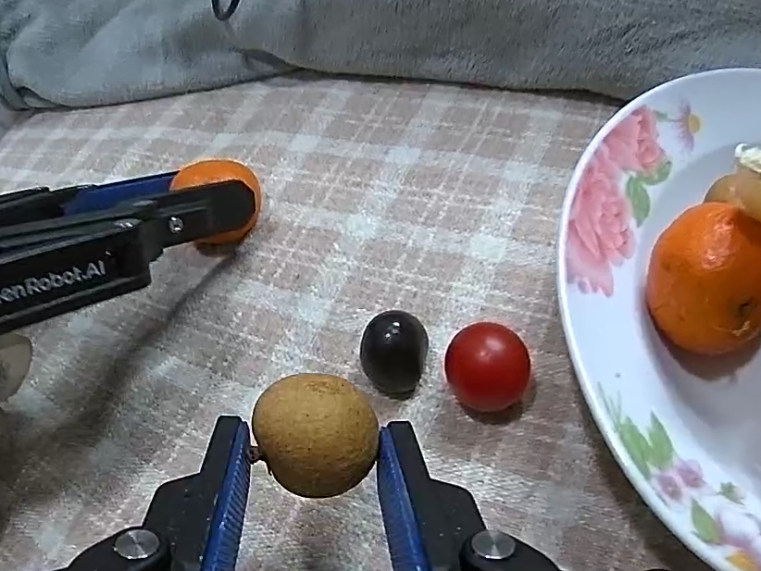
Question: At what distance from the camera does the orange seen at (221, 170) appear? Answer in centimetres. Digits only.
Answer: 21.7

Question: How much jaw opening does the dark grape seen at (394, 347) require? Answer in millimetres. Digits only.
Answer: 19

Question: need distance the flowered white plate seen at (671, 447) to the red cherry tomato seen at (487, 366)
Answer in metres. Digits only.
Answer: 0.053

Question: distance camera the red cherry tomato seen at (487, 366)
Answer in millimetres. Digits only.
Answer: 142

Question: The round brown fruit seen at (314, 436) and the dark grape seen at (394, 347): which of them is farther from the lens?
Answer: dark grape

